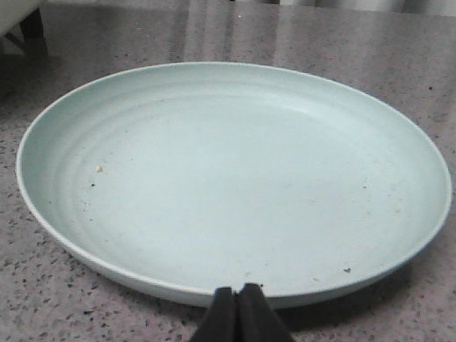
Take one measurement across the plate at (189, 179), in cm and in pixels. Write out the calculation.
Physical size ~ 18.5 cm
Edges: (17, 179), (451, 189)
Size in pixels = sqrt((451 - 17)**2 + (189 - 179)**2) = 434 px
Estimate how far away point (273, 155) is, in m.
0.253
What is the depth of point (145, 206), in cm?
20.9
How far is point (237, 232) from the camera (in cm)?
20.0
